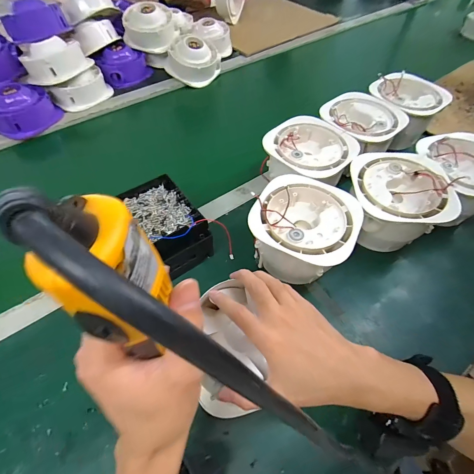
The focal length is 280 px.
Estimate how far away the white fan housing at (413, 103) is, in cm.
58.6
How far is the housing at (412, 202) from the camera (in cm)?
44.9
